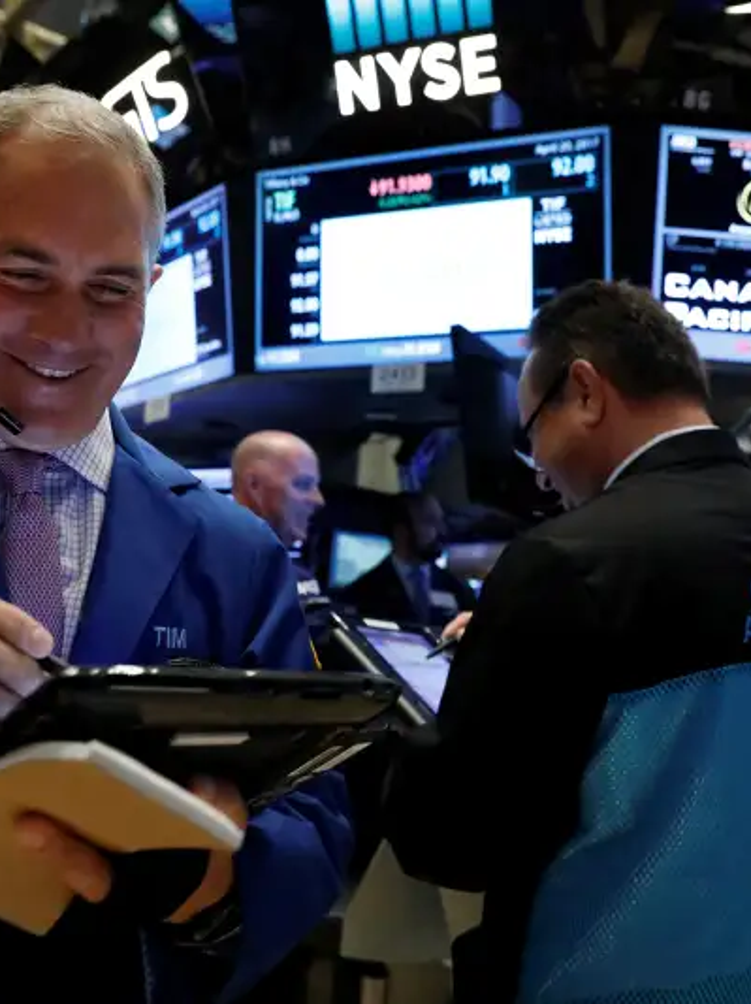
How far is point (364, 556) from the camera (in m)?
4.621
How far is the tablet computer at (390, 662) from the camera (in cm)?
252.9
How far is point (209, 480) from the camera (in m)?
5.145
